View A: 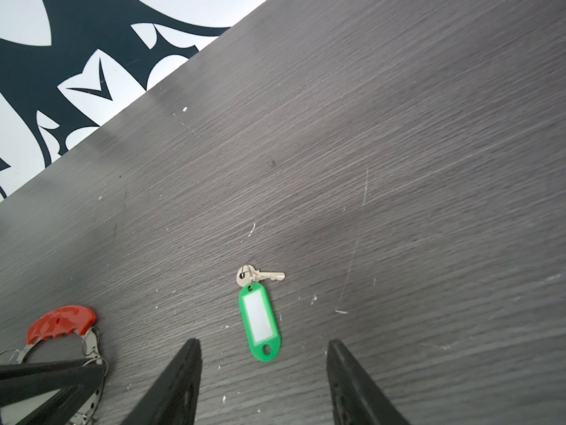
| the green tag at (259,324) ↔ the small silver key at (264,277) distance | 1.2 in |
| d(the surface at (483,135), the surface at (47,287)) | 18.4 in |
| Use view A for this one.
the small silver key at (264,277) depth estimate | 6.9 in |
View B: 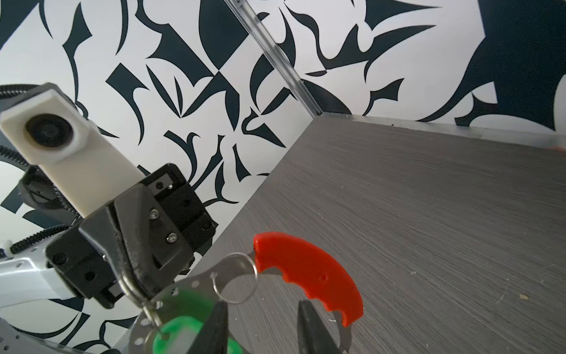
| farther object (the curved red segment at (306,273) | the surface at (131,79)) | the surface at (131,79) |
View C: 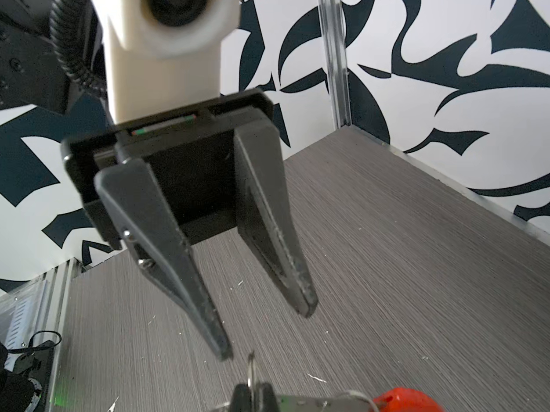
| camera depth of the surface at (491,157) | 18.0 in |
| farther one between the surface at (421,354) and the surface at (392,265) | the surface at (392,265) |
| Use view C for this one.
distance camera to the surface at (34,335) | 18.9 in |
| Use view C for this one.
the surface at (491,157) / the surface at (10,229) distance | 34.2 in |
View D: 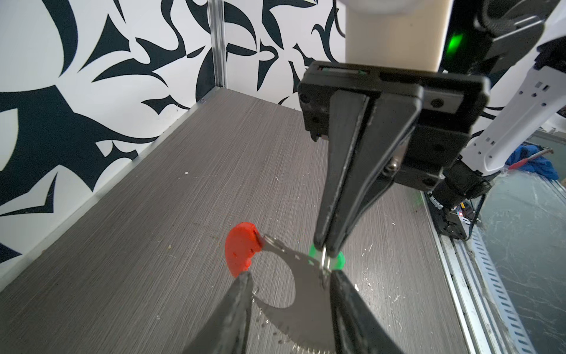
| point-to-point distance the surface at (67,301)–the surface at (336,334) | 15.9 in |
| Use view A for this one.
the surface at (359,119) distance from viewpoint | 7.7 in |
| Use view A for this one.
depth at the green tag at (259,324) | 6.3 in |
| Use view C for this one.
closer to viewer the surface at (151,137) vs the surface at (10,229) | the surface at (151,137) |
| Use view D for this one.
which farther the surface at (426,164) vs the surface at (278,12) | the surface at (278,12) |
